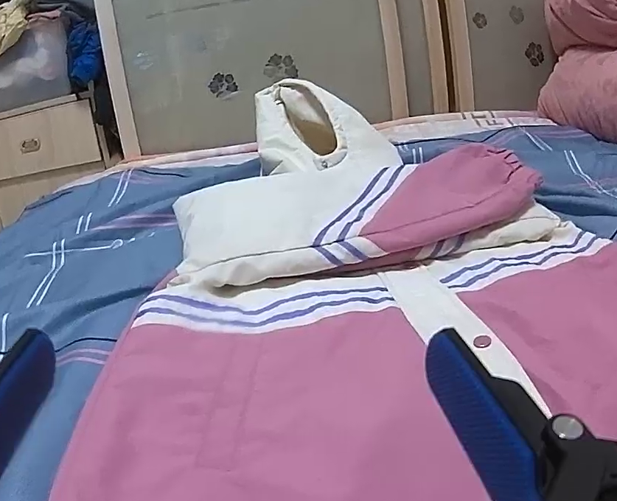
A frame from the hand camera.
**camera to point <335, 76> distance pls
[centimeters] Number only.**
122.6

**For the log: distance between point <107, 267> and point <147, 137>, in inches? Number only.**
30.1

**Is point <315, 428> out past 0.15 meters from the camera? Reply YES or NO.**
YES

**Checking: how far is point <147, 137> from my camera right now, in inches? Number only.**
48.0

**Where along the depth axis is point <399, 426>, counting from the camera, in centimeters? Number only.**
29.3

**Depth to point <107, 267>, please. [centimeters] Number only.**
56.7

